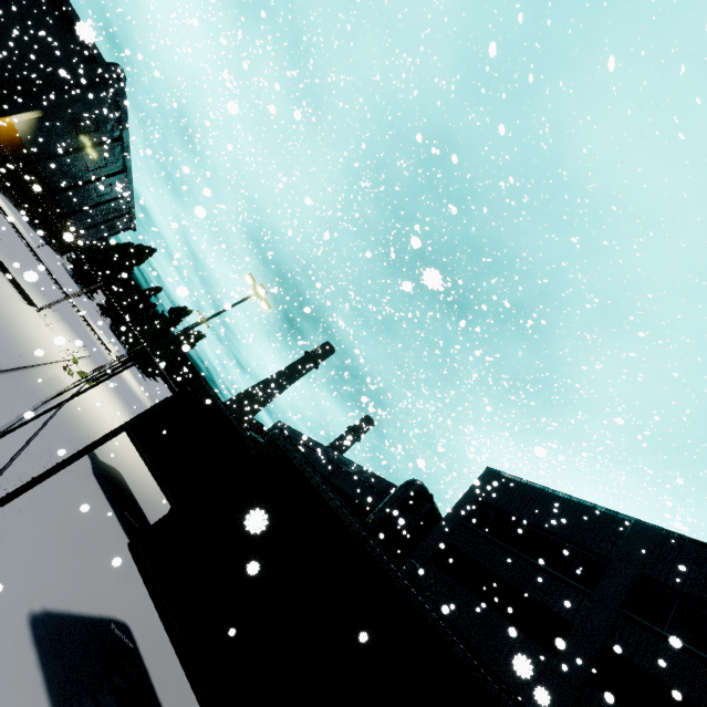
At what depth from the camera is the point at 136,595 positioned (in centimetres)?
801

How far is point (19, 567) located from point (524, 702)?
16.1 metres

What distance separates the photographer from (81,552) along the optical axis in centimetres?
711

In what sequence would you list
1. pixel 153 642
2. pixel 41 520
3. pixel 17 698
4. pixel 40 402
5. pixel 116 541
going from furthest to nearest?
1. pixel 40 402
2. pixel 116 541
3. pixel 153 642
4. pixel 41 520
5. pixel 17 698

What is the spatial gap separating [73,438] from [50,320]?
37.4 feet

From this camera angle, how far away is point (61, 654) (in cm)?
494

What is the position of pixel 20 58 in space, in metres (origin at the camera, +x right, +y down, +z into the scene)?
(-32.35, -28.68, 34.53)

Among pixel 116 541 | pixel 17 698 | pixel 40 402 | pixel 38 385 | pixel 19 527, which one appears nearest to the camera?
pixel 17 698

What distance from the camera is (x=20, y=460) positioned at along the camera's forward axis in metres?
7.03

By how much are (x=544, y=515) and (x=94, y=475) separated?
1985 cm

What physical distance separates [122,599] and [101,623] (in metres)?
1.30

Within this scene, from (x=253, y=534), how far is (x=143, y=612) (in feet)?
15.9

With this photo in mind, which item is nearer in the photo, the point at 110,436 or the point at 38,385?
the point at 110,436

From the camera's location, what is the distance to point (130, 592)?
7.85 meters

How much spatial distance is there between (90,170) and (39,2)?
753 inches

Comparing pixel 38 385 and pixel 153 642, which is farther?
pixel 38 385

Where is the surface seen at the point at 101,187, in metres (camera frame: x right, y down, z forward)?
(-8.18, -5.38, 11.52)

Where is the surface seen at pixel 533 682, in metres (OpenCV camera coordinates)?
(6.58, 11.99, 12.87)

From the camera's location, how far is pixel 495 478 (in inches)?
857

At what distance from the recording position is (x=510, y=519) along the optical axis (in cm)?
1909

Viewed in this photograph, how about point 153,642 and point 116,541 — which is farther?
point 116,541

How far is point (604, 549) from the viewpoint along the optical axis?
15607 mm

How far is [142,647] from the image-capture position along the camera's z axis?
6.85m
